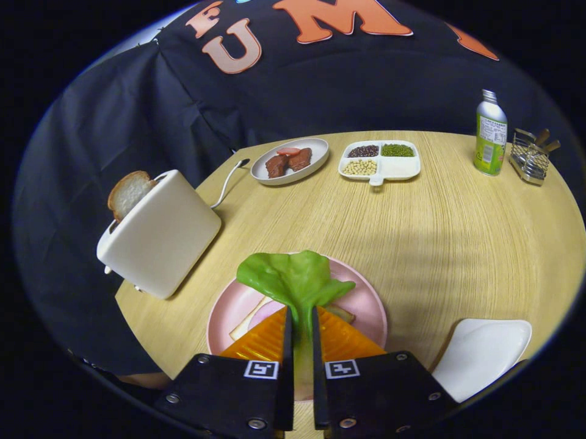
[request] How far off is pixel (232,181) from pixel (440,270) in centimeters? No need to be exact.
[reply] 55
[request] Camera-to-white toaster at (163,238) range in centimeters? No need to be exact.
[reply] 28
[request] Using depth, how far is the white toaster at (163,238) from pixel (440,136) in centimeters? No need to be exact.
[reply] 65
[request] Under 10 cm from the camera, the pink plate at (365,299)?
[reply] no
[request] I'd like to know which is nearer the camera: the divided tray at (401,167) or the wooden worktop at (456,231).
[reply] wooden worktop
